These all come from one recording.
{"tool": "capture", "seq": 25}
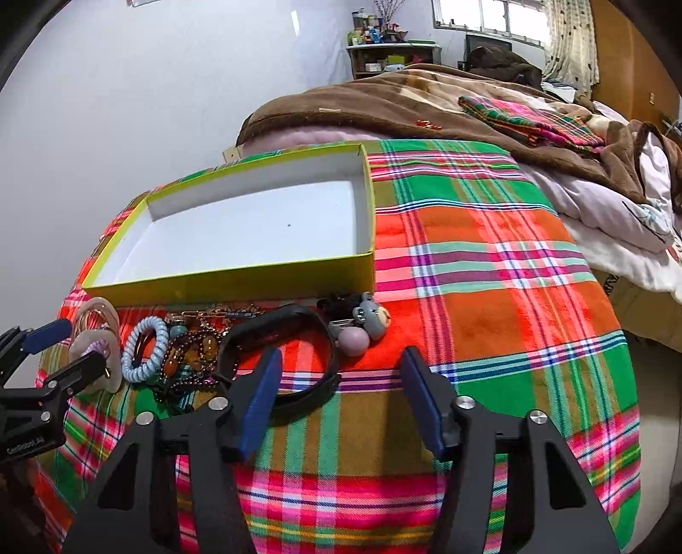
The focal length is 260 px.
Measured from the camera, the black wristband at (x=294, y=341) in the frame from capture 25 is 14.0 cm away.
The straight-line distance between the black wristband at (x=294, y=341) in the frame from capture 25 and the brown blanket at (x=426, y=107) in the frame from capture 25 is 57.9 cm.
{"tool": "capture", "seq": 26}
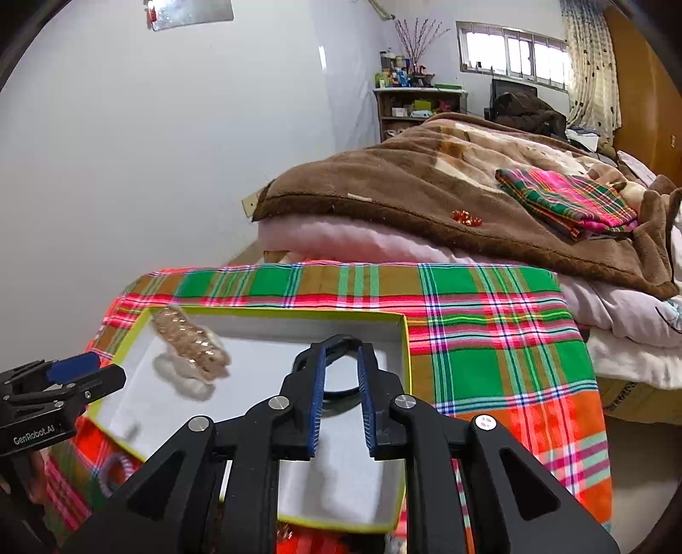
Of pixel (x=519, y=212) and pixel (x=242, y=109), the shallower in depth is pixel (x=519, y=212).
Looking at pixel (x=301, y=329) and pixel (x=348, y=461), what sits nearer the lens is pixel (x=348, y=461).
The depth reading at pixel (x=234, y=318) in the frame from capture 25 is 15.1 cm.
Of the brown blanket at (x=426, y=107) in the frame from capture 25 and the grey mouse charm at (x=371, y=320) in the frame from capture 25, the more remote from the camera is the brown blanket.
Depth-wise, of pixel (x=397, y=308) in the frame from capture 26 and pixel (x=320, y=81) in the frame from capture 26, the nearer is pixel (x=397, y=308) in the frame from capture 26.
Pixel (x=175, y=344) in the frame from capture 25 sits 14.0 cm from the camera.
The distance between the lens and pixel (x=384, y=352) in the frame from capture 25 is 12.8 cm.
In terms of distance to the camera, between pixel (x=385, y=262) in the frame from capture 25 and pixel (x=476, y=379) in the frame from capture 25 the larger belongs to pixel (x=385, y=262) in the frame from capture 25.
